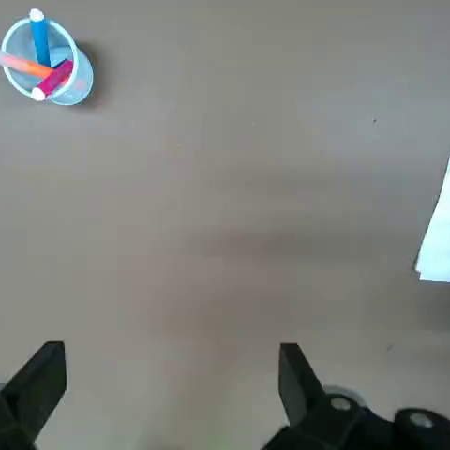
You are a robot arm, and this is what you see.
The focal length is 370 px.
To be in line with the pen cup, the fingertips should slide 8 in left.
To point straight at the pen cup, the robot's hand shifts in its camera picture up.
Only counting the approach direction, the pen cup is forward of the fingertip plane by 12 in.
